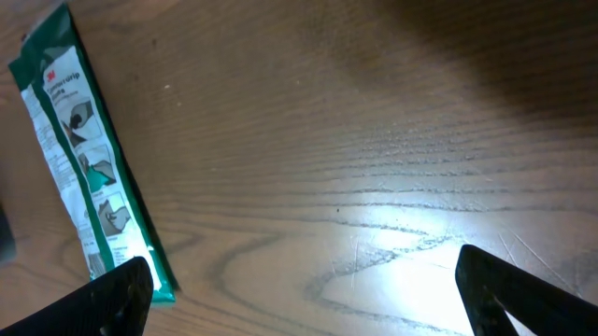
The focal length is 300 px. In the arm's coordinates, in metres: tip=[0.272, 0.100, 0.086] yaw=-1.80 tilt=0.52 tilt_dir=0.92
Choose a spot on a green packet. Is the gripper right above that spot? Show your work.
Green packet: at (50, 69)
Going straight down, the gripper lands at: (374, 192)
Offset right in the picture ≈ -0.321 m
Offset up in the picture ≈ 0.082 m
Picture right, in the arm's axes = (cos(yaw), sin(yaw)) = (cos(-1.80), sin(-1.80)) = (-0.227, -0.974)
Picture up, in the arm's axes = (-sin(yaw), cos(yaw)) = (0.974, -0.227)
Move = offset right × picture right + offset up × picture up = -0.321 × (-0.227, -0.974) + 0.082 × (0.974, -0.227) = (0.153, 0.294) m
Goal = tip + move = (0.272, 0.100) + (0.153, 0.294) = (0.425, 0.394) m
Distance to move = √(0.153² + 0.294²) = 0.331 m
Lined up (within 0.02 m)? 0.331 ≥ 0.02, so no
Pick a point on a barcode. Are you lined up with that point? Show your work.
Barcode: at (96, 262)
Going straight down, the gripper lands at: (374, 192)
Offset right in the picture ≈ -0.298 m
Offset up in the picture ≈ -0.124 m
Picture right, in the arm's axes = (cos(yaw), sin(yaw)) = (cos(-1.80), sin(-1.80)) = (-0.227, -0.974)
Picture up, in the arm's axes = (-sin(yaw), cos(yaw)) = (0.974, -0.227)
Move = offset right × picture right + offset up × picture up = -0.298 × (-0.227, -0.974) + (-0.124) × (0.974, -0.227) = (-0.053, 0.318) m
Goal = tip + move = (0.272, 0.100) + (-0.053, 0.318) = (0.219, 0.418) m
Distance to move = √((-0.053)² + 0.318²) = 0.322 m
Lined up (within 0.02 m)? 0.322 ≥ 0.02, so no
